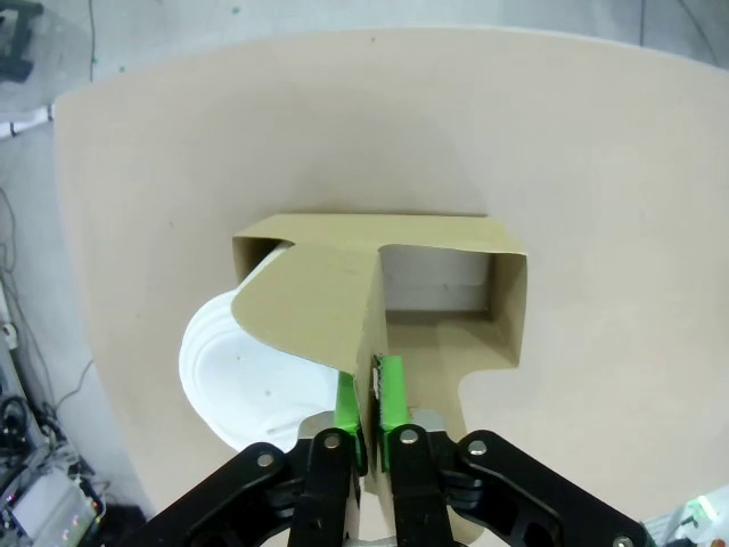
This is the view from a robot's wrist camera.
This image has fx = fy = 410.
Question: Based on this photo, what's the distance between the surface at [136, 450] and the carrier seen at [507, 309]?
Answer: 42.0 cm

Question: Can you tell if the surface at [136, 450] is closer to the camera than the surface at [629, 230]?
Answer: no

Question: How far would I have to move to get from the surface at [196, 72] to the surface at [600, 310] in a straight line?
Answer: 42.2 cm

